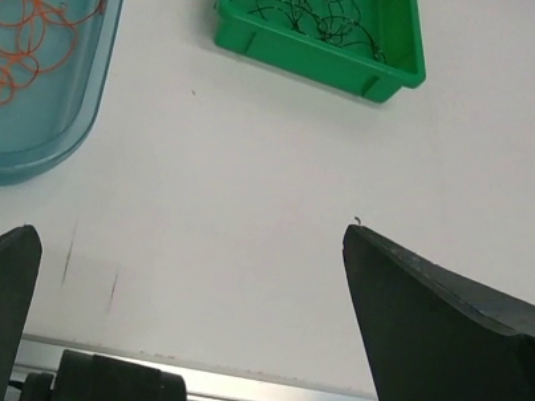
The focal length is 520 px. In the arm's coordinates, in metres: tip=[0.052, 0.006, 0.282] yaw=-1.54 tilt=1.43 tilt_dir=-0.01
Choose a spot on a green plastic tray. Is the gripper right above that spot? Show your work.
Green plastic tray: at (250, 24)
Where the gripper would land: (95, 384)
Error right in the image ≈ 0.122 m
Error up in the image ≈ 0.349 m
Image right, in the arm's axes = (cos(yaw), sin(yaw)) = (cos(-1.54), sin(-1.54)) = (0.031, -1.000)
Image up, in the arm's axes = (-sin(yaw), cos(yaw)) = (1.000, 0.031)
Move = error right × image right + error up × image up = 0.122 × (0.031, -1.000) + 0.349 × (1.000, 0.031) = (0.353, -0.111) m
New position = tip + move = (0.052, 0.006) + (0.353, -0.111) = (0.405, -0.105) m
Distance to move = √(0.353² + (-0.111)²) = 0.370 m
Lined up (within 0.02 m)? 0.370 ≥ 0.02, so no
